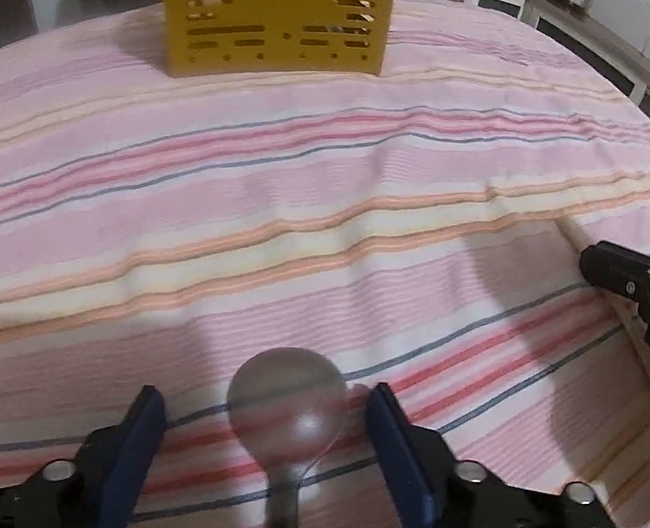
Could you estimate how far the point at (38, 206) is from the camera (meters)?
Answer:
Roughly 0.150 m.
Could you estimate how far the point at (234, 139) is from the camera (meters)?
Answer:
Roughly 0.191 m.
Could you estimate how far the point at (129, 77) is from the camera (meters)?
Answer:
Roughly 0.228 m.
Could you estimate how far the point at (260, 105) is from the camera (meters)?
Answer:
Roughly 0.214 m.
